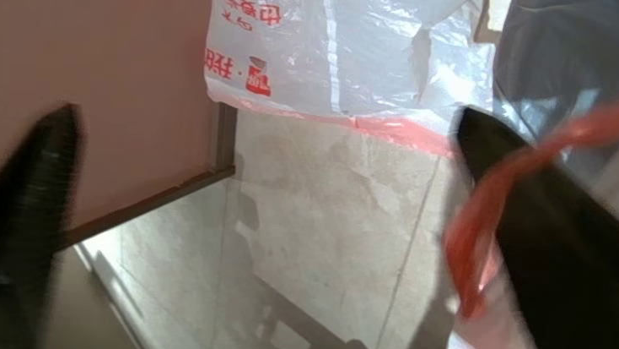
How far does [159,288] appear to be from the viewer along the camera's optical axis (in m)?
1.132

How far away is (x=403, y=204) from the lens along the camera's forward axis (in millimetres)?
662

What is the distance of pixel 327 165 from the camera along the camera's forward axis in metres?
0.716

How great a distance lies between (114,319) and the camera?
1.298 metres

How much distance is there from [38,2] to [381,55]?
0.332 meters

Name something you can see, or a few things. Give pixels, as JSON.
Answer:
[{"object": "red-orange handle", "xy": [517, 172]}]

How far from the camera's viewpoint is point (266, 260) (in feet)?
2.831

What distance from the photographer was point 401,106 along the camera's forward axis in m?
0.536

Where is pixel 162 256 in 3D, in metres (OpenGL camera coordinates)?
(-0.301, -0.165, -1.081)

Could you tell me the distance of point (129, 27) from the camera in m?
0.585

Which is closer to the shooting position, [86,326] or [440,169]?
[440,169]

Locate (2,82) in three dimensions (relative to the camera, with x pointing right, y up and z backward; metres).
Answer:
(-0.308, 0.092, -0.500)

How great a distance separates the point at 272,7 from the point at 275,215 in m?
0.362

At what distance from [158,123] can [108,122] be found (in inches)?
3.05

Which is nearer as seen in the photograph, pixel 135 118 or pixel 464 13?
pixel 464 13

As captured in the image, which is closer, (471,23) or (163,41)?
(471,23)

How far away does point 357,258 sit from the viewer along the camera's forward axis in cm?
73.5

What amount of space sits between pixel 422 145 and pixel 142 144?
0.343 m
